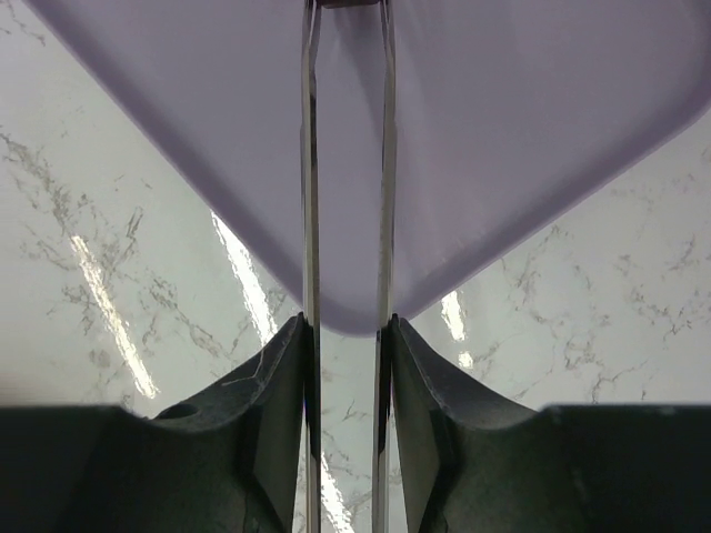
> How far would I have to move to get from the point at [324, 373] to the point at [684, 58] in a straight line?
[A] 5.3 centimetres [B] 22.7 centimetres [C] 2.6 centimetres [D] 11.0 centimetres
[B]
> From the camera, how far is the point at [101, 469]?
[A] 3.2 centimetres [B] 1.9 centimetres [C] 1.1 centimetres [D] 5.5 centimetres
[A]
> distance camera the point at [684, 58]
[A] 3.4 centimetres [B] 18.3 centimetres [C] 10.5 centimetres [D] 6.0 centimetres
[B]
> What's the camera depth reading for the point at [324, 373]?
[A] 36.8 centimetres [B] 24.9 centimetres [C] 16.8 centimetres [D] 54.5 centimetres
[B]
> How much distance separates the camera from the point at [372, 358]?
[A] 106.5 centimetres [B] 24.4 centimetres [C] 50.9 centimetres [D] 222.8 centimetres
[B]
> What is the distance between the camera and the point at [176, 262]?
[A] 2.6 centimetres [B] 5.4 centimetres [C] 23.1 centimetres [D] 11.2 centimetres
[C]
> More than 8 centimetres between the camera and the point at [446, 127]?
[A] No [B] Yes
[B]
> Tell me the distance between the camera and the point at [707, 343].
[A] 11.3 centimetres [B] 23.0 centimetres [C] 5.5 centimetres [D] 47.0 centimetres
[B]
